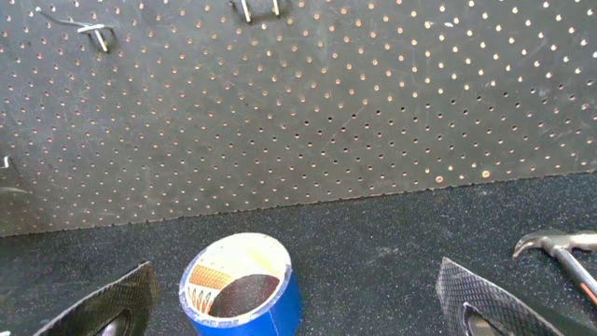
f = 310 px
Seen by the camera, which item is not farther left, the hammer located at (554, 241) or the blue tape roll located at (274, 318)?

the hammer

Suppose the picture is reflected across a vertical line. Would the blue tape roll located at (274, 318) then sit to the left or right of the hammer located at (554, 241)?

right

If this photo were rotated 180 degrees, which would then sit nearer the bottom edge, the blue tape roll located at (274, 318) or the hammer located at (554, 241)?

the hammer

